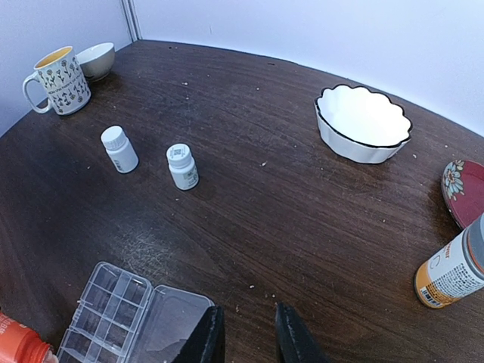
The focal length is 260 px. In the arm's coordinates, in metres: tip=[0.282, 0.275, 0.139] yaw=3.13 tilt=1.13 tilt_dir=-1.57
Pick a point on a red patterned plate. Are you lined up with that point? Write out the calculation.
Red patterned plate: pixel (463, 178)
Spot straight below the gripper: (255, 342)
Offset right in the image ≈ 0.309 m
Offset up in the image ≈ 0.162 m
Image right, in the arm's axes = (cos(yaw), sin(yaw)) = (cos(3.13), sin(3.13)) = (-1.000, 0.012)
Image up, in the arm's axes = (-sin(yaw), cos(yaw)) = (-0.012, -1.000)
Move = offset right · image right + offset up · image up = 0.309 · (-1.000, 0.012) + 0.162 · (-0.012, -1.000) = (-0.311, -0.158) m
Target = tip + move = (0.282, 0.275) + (-0.311, -0.158) = (-0.029, 0.117) m
Distance to move = √((-0.311)² + (-0.158)²) = 0.349 m
Lined up (within 0.02 m)? 0.349 ≥ 0.02, so no
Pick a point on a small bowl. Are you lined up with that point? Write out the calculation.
Small bowl: pixel (364, 128)
Spot straight below the gripper: (255, 342)
Offset right in the image ≈ 0.169 m
Offset up in the image ≈ 0.261 m
Image right, in the arm's axes = (cos(yaw), sin(yaw)) = (cos(3.13), sin(3.13)) = (-1.000, 0.012)
Image up, in the arm's axes = (-sin(yaw), cos(yaw)) = (-0.012, -1.000)
Move = offset right · image right + offset up · image up = 0.169 · (-1.000, 0.012) + 0.261 · (-0.012, -1.000) = (-0.172, -0.259) m
Target = tip + move = (0.282, 0.275) + (-0.172, -0.259) = (0.110, 0.016) m
Distance to move = √((-0.172)² + (-0.259)²) = 0.311 m
Lined up (within 0.02 m)? 0.311 ≥ 0.02, so no
